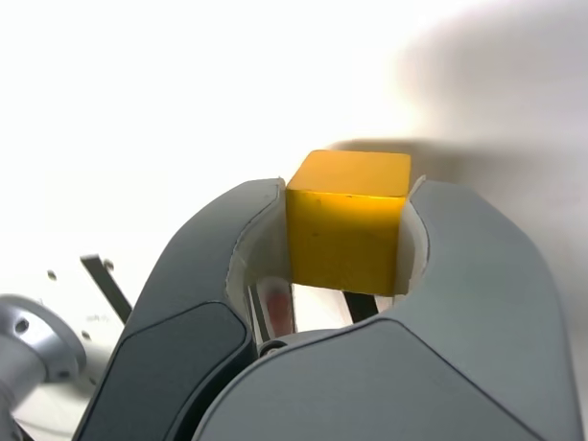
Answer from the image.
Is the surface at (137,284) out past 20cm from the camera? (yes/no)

yes

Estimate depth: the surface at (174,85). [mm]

Roughly 192mm from the viewpoint.

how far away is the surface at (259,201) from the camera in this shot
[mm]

That's 106mm.

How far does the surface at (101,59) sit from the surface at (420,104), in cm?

That's roughly 16.5cm.

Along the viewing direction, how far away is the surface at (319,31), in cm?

About 16.3cm from the camera.

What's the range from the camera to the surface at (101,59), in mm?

Maybe 195mm.

